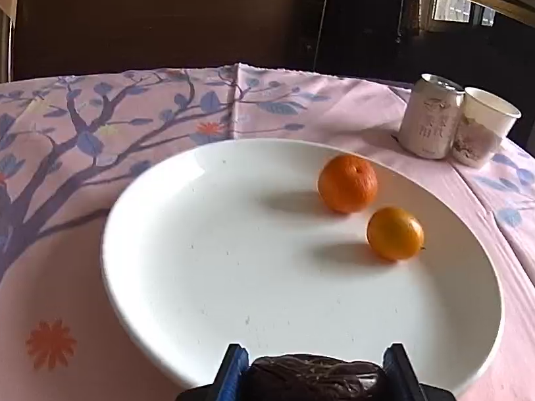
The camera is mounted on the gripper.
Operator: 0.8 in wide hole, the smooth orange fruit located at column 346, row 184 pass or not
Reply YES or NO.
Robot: NO.
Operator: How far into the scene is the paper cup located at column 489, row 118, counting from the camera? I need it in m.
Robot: The camera is 0.412 m from the paper cup located at column 489, row 118.
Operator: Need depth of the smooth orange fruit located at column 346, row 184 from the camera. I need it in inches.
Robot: Roughly 11.7 in from the viewpoint.
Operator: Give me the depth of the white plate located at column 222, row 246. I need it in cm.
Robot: The depth is 26.4 cm.
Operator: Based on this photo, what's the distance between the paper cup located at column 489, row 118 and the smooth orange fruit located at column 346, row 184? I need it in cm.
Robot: 23.3 cm
